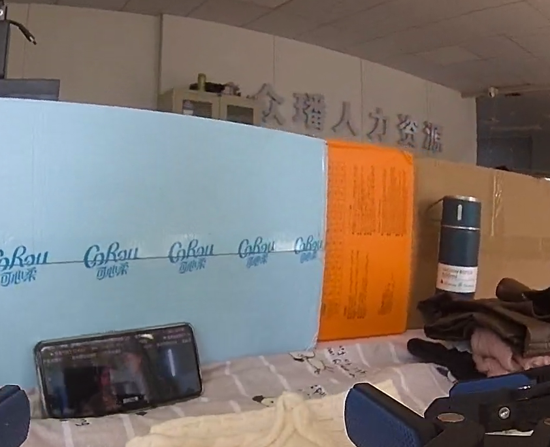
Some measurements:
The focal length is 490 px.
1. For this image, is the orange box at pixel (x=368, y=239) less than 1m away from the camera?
yes
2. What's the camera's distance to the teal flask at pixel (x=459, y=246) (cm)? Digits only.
71.0
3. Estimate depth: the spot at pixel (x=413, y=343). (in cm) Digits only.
59.8
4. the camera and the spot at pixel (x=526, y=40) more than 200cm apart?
yes
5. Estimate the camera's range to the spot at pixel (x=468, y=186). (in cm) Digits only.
81.1
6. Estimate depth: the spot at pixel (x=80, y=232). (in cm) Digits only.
39.5
